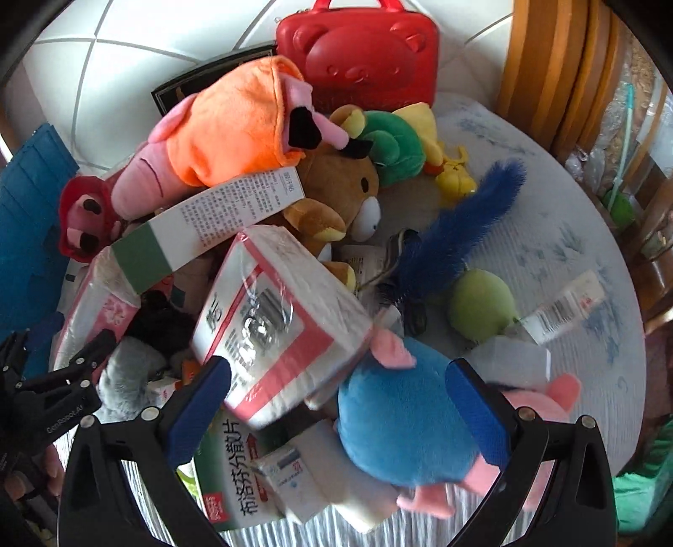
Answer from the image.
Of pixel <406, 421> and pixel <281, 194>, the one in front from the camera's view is pixel <406, 421>.
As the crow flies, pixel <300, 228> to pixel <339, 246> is 9 cm.
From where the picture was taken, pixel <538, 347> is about 14 cm away.
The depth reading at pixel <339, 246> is 27 cm.
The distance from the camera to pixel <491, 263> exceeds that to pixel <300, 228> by 8 cm.
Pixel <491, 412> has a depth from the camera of 7 cm.
